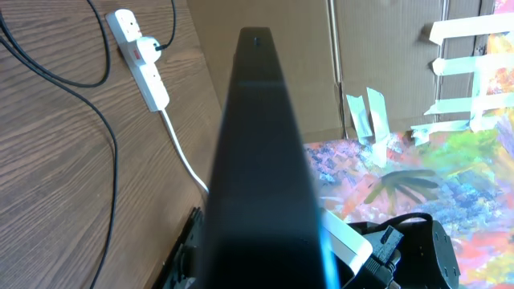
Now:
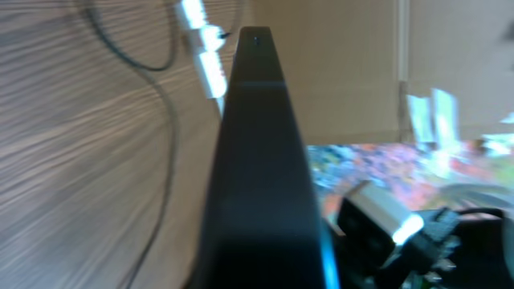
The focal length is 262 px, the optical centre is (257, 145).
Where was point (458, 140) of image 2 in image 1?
[391, 132]
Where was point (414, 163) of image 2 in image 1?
[358, 156]
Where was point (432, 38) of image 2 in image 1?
[361, 42]
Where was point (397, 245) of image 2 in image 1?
moved
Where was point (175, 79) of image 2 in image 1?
[112, 94]
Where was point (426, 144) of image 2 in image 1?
[366, 139]
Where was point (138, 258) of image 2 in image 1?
out of view
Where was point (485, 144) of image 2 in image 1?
[413, 135]
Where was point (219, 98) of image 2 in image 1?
[163, 110]
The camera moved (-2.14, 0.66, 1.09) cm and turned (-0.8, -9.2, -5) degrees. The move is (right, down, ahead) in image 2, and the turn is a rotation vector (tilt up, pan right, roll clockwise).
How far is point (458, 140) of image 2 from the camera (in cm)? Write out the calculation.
In image 1: (391, 132)
Lens distortion: small
Corrected for the turn = (391, 132) rotated by (0.8, 9.2, 5) degrees = (450, 142)
Shift in x = 450 - 458 = -8 px, too small to triangulate
Depth by eye: about 84.4 cm
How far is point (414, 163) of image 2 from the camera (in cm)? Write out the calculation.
In image 1: (358, 156)
Lens distortion: small
Corrected for the turn = (358, 156) rotated by (0.8, 9.2, 5) degrees = (408, 164)
Shift in x = 408 - 414 = -6 px, too small to triangulate
Depth by eye: about 93.5 cm
